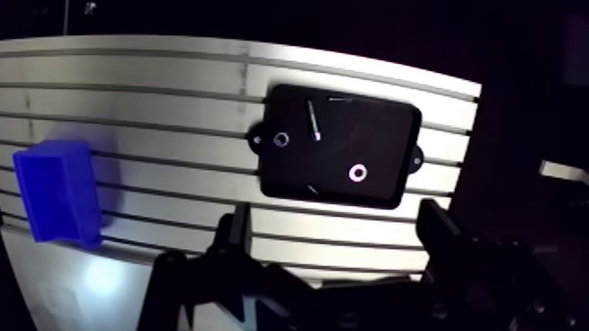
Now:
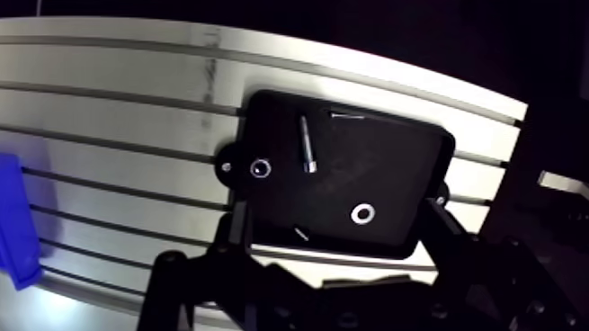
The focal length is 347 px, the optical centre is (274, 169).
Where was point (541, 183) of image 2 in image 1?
[542, 172]
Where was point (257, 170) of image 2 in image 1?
[279, 141]
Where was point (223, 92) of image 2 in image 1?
[253, 86]
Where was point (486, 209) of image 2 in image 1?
[458, 169]
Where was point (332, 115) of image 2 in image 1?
[329, 99]
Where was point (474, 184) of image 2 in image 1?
[445, 149]
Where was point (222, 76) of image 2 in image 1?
[252, 76]
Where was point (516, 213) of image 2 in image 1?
[519, 199]
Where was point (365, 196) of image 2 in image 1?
[359, 158]
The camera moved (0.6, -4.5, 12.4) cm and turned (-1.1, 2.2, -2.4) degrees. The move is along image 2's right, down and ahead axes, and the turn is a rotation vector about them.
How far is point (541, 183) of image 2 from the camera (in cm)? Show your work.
Same point in image 1: (542, 172)
Lens distortion: too large to triangulate
Depth by eye ≈ 141.6 cm
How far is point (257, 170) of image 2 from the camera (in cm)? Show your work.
Same point in image 1: (279, 141)
Lens distortion: small
Corrected for the turn = (279, 141) rotated by (1.1, -2.2, 2.4) degrees = (267, 134)
Parallax in y = 134 - 170 = -36 px
Pixels from centre = 134 - 169 = -35 px
Depth = (focal length · move down - pixels from centre · move ahead) / parallax = (347 · (-4.5) - (-35) · 12.4) / (-36) = (-1561.5 - (-434)) / (-36) = -1127.5 / (-36) = 31.3 cm
